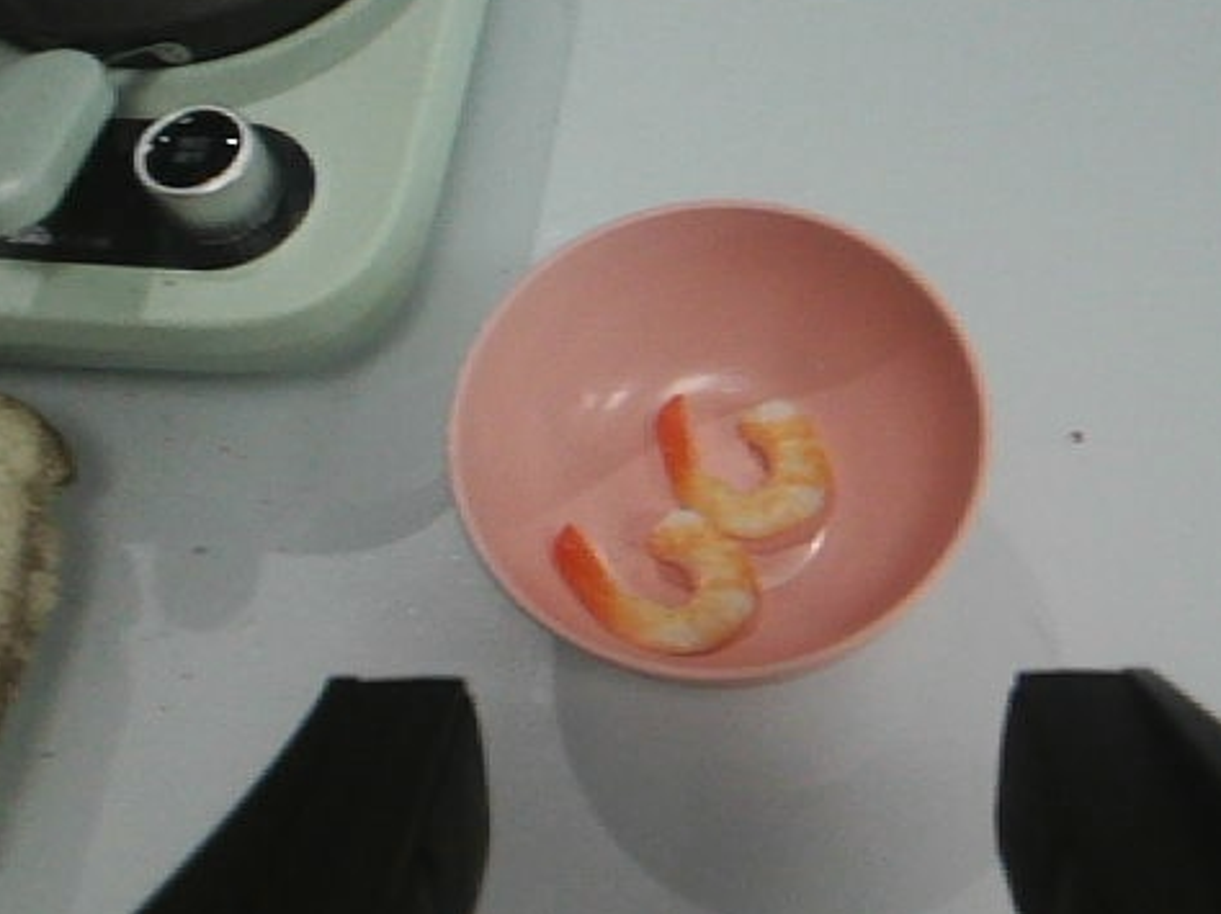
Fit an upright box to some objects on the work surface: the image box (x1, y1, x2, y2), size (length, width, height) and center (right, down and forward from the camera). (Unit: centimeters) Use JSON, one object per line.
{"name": "pink bowl", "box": [448, 201, 989, 682], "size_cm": [13.0, 11.8, 5.7], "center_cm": [3.1, -0.2, 33.9]}

